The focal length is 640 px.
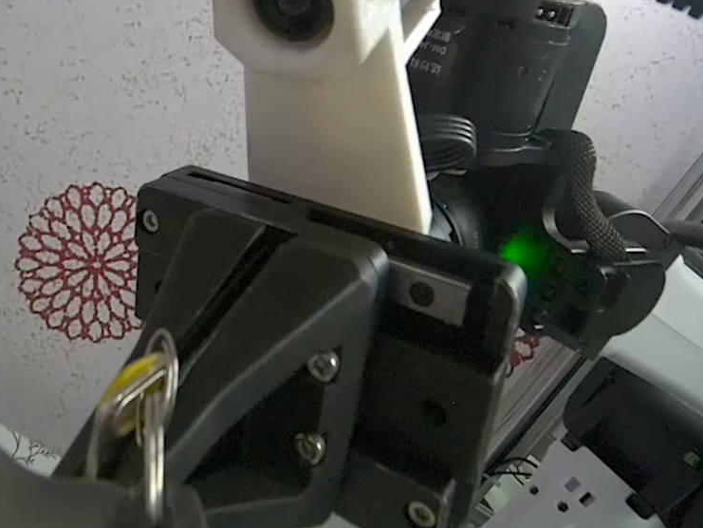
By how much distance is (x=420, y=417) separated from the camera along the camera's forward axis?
17.9cm

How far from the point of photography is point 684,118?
81.7 cm

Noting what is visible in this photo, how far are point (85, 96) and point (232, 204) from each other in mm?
486

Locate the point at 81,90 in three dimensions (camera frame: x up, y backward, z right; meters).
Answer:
(0.158, -0.576, -0.264)

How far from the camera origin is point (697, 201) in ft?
2.736

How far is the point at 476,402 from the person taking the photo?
0.173 meters

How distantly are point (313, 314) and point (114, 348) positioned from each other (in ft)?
1.970

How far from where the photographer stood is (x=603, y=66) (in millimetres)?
762

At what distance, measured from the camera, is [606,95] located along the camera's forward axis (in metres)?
0.776

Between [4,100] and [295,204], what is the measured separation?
1.665ft

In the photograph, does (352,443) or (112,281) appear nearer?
(352,443)

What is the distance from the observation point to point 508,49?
0.711ft

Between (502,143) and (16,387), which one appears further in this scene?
(16,387)

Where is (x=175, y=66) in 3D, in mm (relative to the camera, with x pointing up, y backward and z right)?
(183, -599, -173)

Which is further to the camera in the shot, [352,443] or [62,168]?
[62,168]

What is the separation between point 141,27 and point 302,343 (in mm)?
521

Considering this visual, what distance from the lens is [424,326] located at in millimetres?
177

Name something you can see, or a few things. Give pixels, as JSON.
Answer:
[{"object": "small ring", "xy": [155, 411]}]
